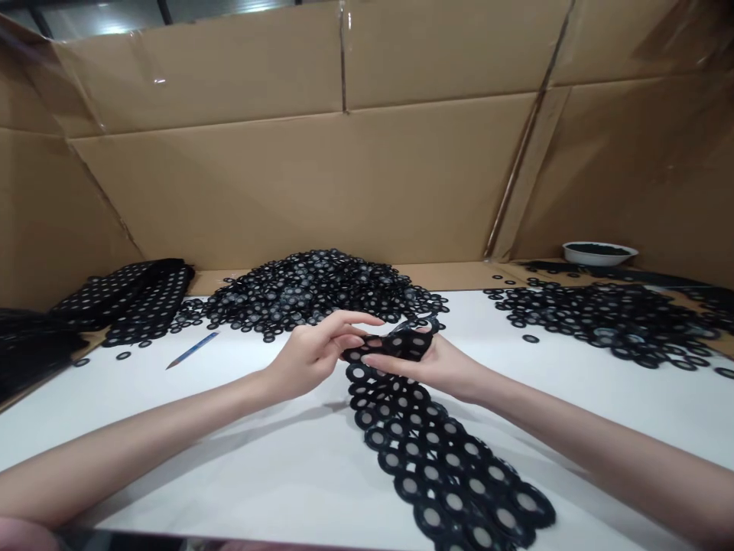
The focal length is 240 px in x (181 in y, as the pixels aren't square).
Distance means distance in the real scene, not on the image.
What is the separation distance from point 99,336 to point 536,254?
0.982 metres

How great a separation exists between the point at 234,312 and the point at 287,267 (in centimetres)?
16.7

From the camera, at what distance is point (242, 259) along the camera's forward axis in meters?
0.637

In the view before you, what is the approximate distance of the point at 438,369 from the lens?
222 millimetres

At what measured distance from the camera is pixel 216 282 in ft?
1.837

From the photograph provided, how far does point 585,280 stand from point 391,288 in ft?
1.333

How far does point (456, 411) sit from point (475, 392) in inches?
3.47

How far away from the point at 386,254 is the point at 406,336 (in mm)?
468

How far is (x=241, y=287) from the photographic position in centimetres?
47.9

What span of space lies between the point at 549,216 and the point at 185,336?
84.0 centimetres

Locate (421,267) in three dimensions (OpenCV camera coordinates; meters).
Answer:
(0.137, -0.026, 0.679)

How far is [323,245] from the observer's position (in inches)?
25.56

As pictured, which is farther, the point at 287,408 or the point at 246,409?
the point at 287,408

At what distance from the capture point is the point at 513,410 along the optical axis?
0.693ft

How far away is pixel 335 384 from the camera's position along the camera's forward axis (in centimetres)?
29.2

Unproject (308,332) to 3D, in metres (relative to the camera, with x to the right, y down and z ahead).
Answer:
(-0.053, 0.068, 0.210)

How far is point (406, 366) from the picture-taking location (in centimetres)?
22.8

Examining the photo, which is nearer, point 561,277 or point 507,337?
point 507,337

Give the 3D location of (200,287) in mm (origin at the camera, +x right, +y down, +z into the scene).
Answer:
(-412, 39, 536)

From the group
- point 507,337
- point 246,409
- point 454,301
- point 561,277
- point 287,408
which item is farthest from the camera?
point 561,277

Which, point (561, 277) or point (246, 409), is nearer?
point (246, 409)

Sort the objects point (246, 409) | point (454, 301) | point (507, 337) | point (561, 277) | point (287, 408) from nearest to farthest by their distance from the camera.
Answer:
point (246, 409) → point (287, 408) → point (507, 337) → point (454, 301) → point (561, 277)

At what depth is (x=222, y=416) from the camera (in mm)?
180
